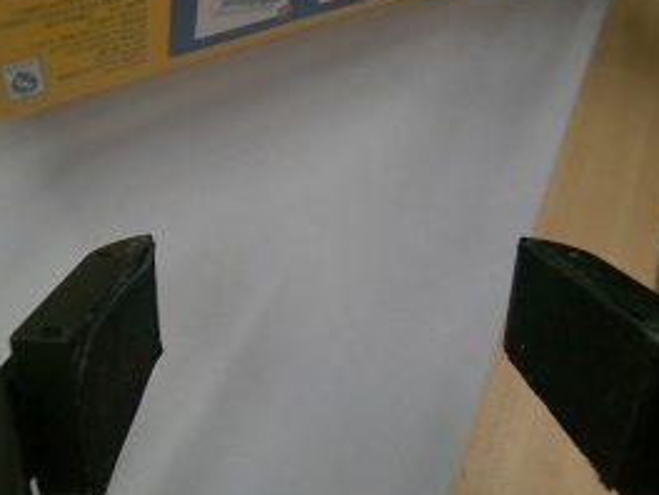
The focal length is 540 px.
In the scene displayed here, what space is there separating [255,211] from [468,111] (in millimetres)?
123

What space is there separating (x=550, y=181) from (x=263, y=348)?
0.181m

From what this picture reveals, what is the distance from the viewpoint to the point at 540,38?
0.312 m

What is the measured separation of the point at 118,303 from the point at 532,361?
7.2 centimetres

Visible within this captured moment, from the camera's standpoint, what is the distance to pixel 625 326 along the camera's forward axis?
7.8cm

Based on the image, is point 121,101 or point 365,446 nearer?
point 365,446

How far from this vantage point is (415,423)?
0.644 ft

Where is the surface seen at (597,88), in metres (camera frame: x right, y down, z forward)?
(0.155, -0.092, 0.332)

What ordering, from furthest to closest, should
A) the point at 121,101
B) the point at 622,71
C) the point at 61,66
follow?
the point at 622,71, the point at 121,101, the point at 61,66

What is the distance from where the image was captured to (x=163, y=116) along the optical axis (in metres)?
0.218

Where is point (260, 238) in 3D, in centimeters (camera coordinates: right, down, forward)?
(-2.7, -0.3, 20.9)

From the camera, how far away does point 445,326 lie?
0.217 m

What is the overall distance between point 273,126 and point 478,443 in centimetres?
15.3

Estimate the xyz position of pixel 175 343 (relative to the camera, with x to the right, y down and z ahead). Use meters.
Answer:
(-0.053, 0.033, 0.182)

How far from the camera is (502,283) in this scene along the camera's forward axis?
0.233m

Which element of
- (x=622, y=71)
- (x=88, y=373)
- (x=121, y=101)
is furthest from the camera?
(x=622, y=71)

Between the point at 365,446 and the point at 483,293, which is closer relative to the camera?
the point at 365,446

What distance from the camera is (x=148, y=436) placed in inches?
6.61

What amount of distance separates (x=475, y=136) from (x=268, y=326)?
5.53 inches

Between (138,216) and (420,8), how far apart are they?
0.189 meters

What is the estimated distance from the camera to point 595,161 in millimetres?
306

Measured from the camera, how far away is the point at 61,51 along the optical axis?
17.5cm

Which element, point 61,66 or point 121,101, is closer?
point 61,66
